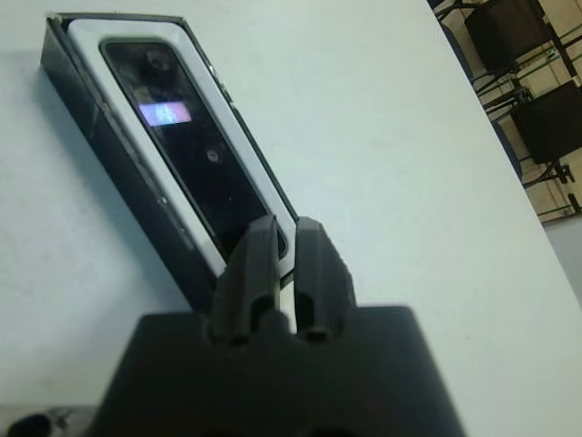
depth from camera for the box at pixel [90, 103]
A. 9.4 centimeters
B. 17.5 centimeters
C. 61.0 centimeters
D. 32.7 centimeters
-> A
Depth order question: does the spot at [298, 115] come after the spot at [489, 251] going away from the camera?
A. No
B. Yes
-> A
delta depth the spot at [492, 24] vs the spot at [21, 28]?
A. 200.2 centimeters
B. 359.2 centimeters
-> A
